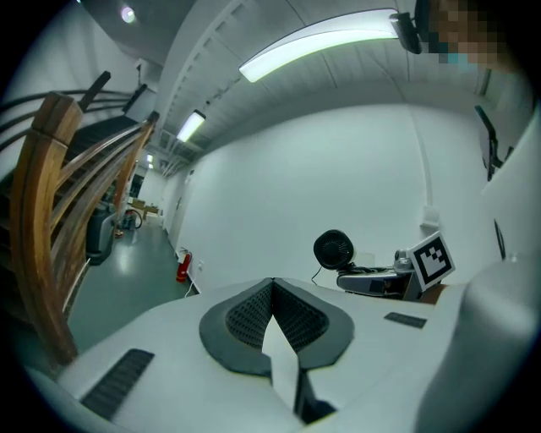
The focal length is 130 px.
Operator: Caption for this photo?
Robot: Gripper view of a workshop hallway
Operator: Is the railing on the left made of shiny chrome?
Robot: No, it looks like brown wood
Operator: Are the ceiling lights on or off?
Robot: On
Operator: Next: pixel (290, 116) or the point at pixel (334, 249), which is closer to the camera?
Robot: the point at pixel (334, 249)
